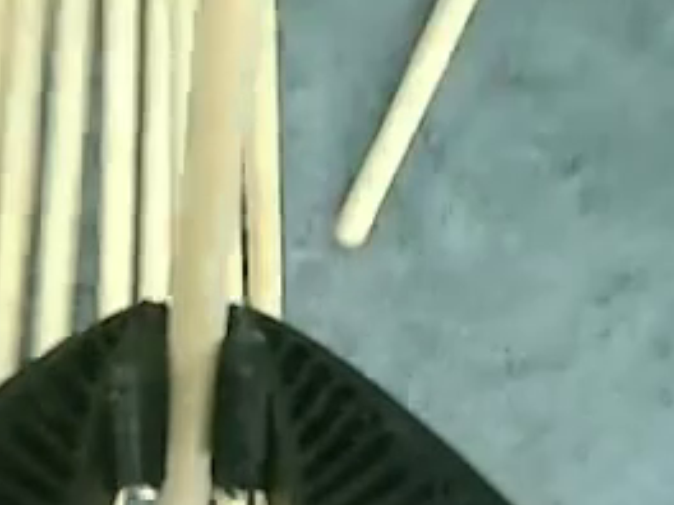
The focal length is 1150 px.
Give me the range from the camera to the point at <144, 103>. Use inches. 7.9in
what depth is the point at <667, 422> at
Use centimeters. 22.4cm
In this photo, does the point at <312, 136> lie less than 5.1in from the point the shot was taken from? No
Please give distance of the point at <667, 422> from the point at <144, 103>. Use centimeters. 11.4cm
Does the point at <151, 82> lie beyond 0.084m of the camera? Yes
